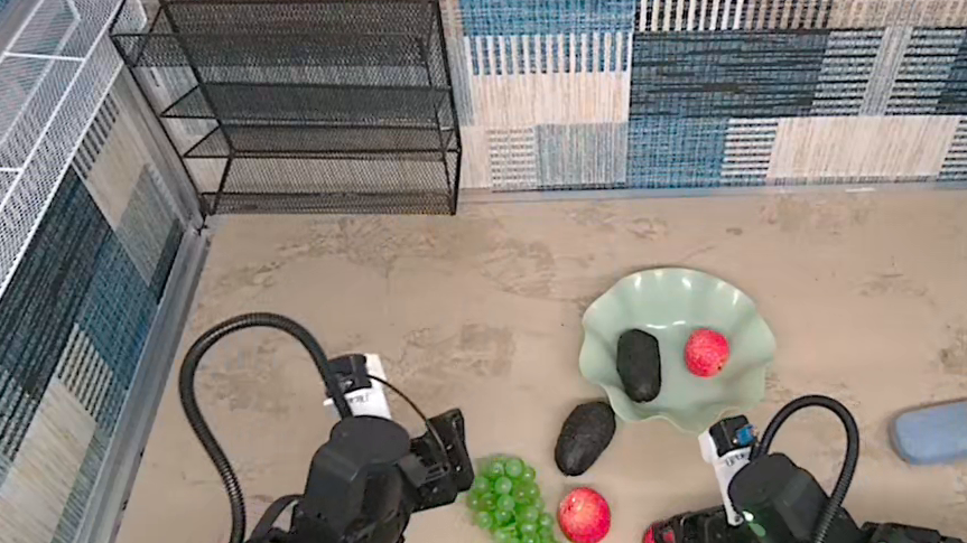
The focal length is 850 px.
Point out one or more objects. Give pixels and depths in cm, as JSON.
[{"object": "green grape bunch", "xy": [503, 495], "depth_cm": 88.7}, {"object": "dark avocado near bowl", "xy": [587, 430], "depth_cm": 93.3}, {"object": "red apple", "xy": [584, 515], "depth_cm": 87.6}, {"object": "black wire shelf rack", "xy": [279, 87], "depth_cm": 112.4}]
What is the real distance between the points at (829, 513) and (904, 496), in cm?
36.1
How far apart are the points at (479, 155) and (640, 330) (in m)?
0.369
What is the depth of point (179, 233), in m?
1.255
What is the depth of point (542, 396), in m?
1.032
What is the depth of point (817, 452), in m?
0.973
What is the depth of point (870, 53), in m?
1.110
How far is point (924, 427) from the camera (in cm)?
97.5
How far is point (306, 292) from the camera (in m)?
1.149
